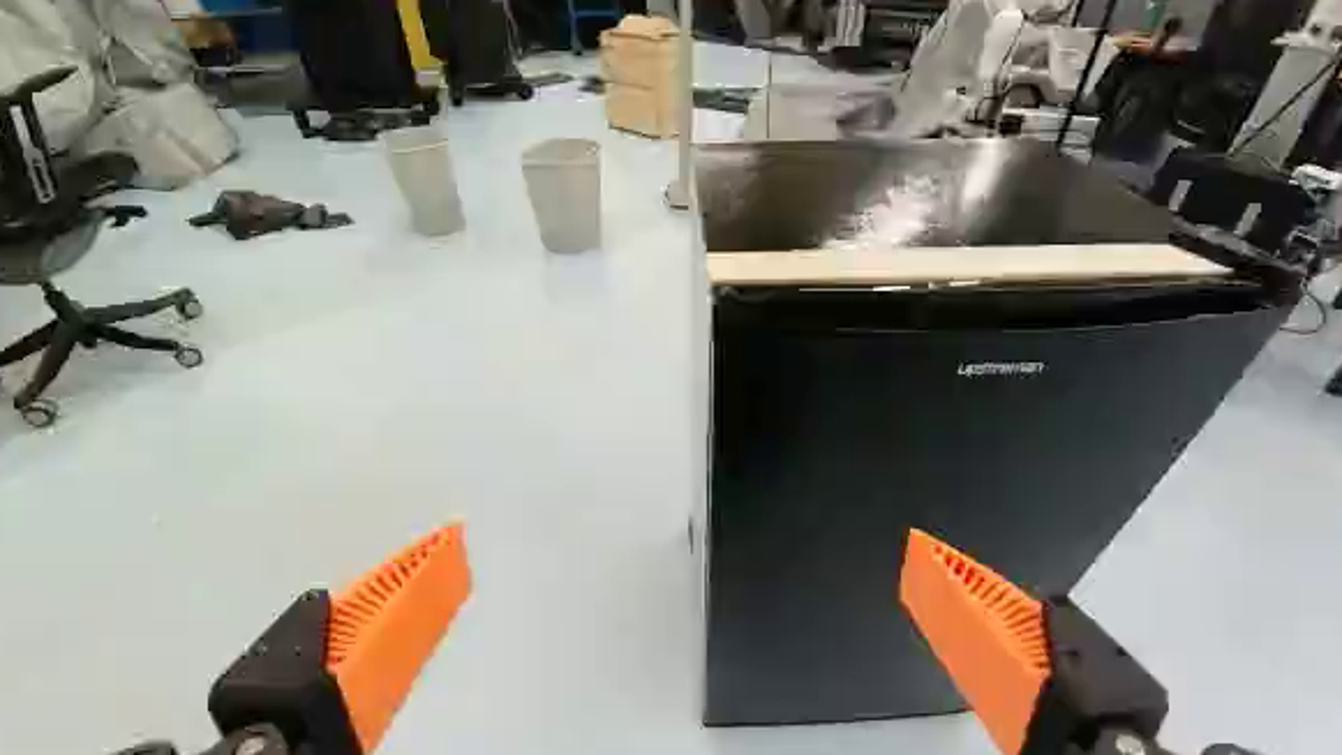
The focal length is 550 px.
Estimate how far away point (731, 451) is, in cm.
49.3
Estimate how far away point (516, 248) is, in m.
2.278
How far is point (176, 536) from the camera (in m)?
1.182
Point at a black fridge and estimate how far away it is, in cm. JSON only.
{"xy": [973, 516], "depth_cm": 56.5}
